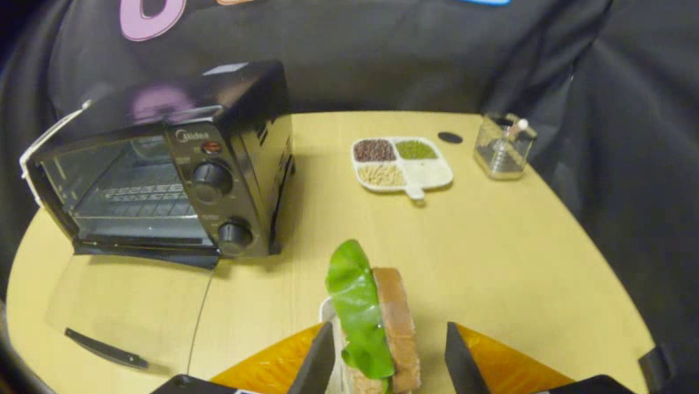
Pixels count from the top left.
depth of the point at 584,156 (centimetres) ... 66.4
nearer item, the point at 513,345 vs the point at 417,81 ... point at 513,345
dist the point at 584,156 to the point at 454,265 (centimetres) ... 72.7
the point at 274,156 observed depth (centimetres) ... 35.3
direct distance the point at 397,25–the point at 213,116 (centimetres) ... 52.4
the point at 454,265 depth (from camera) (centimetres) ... 30.6
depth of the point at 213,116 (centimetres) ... 20.8
